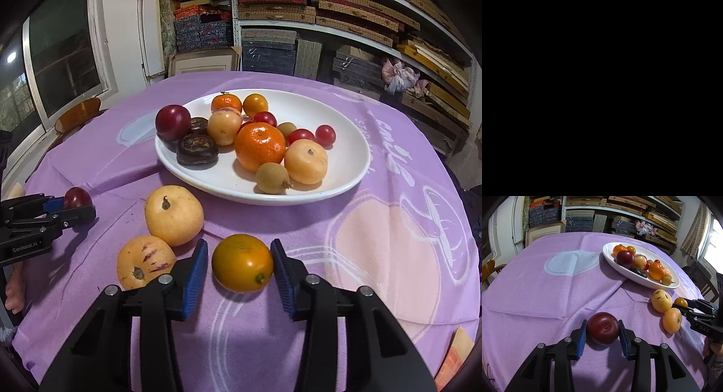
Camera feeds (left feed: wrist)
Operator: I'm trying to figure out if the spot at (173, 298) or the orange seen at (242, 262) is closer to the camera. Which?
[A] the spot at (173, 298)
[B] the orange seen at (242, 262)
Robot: [A] the spot at (173, 298)
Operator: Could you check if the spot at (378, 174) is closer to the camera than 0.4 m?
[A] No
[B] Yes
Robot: [B] Yes
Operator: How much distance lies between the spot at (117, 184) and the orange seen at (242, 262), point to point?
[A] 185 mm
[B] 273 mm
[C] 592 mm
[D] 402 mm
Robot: [A] 185 mm
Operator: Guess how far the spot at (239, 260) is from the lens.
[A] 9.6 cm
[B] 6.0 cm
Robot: [A] 9.6 cm
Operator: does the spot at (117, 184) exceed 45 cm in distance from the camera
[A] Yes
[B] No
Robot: [B] No
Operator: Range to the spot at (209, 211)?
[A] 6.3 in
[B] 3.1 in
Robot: [A] 6.3 in
